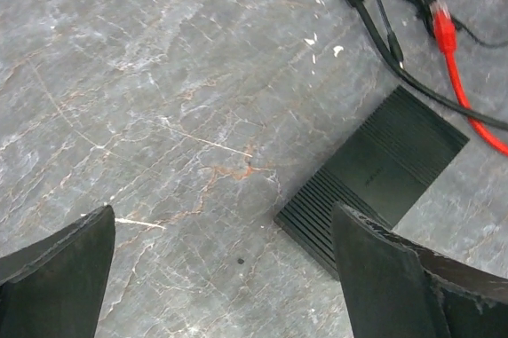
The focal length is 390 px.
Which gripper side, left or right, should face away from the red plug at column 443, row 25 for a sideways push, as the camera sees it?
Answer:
left
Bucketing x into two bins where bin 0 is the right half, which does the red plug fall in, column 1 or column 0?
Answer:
column 0
